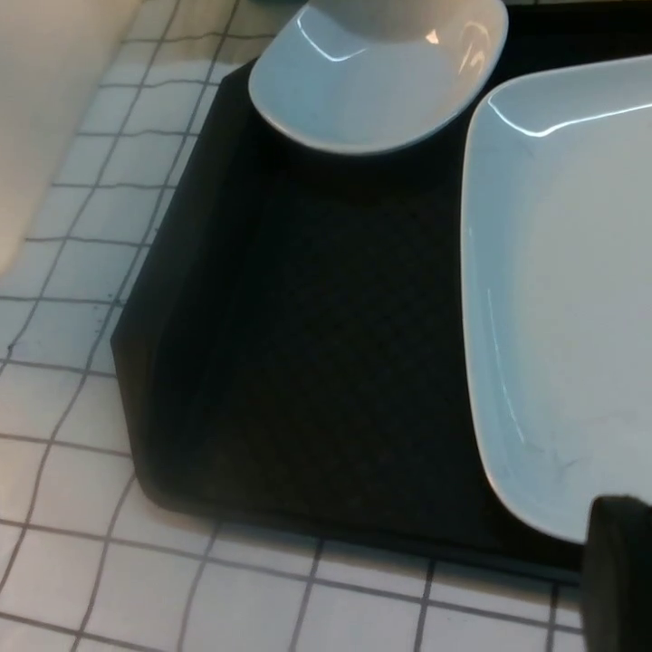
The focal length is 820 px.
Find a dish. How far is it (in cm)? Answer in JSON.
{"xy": [371, 81], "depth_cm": 46.9}
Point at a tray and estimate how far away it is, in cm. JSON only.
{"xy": [325, 362], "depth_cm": 39.2}
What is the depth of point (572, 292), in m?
0.375
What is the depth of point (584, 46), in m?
0.445
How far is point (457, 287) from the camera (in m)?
0.393
